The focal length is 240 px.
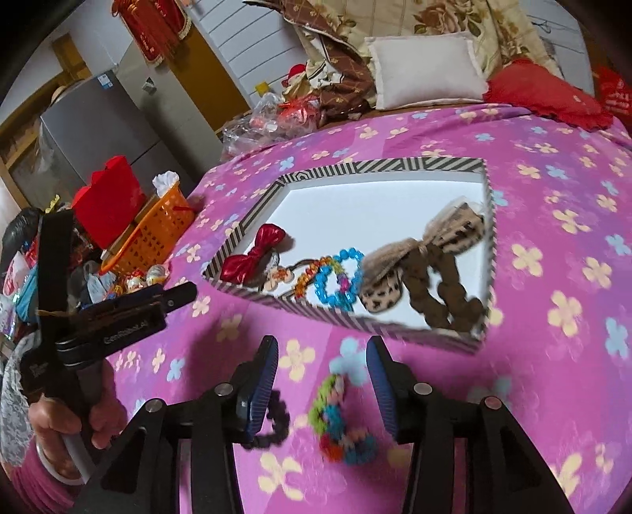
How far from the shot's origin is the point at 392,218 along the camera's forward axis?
26.8 centimetres

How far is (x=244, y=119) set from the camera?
0.815 metres

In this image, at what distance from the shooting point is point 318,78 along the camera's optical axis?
27.85 inches

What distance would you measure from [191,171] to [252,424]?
6.212 feet

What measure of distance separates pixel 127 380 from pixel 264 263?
343 mm

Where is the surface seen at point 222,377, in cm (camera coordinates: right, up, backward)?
(-10.4, -10.4, -23.5)

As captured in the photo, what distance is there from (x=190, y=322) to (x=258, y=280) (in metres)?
0.131

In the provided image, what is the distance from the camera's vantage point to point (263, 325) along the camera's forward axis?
25.7 cm

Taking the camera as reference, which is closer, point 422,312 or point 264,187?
point 422,312

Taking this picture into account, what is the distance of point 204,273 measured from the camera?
0.310 meters

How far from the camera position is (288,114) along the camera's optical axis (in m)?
0.756

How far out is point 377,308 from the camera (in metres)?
0.202

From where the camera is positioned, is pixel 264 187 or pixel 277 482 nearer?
pixel 277 482

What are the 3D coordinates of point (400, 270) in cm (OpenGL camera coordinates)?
(7.1, 0.9, -20.3)

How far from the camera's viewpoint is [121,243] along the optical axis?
17.11 inches

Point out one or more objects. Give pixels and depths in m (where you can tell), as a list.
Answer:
- amber bead bracelet [312,274]
- black hair tie [270,424]
- multicolour bracelet [340,423]
- brown scrunchie [438,293]: 0.176 m
- blue bead bracelet [335,282]
- red bow [252,256]: 0.299 m

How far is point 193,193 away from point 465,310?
2.691 ft

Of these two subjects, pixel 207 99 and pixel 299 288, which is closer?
pixel 299 288
